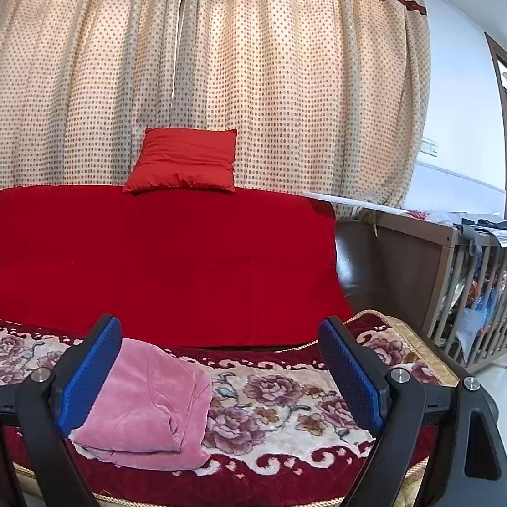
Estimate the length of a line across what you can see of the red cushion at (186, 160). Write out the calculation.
Actual span ≈ 38.7 cm
Edge pixels: (137, 160), (233, 160)
Span in pixels = 233 − 137 = 96 px
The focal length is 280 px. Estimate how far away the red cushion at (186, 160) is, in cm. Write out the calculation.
Distance from the camera = focal length × actual span ÷ span in pixels = 280 × 38.7 ÷ 96 = 112.9 cm
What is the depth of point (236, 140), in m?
1.17
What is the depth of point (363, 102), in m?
1.12
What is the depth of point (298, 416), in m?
0.48
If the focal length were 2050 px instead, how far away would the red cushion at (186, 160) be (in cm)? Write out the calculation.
Distance from the camera = focal length × actual span ÷ span in pixels = 2050 × 38.7 ÷ 96 = 826.4 cm
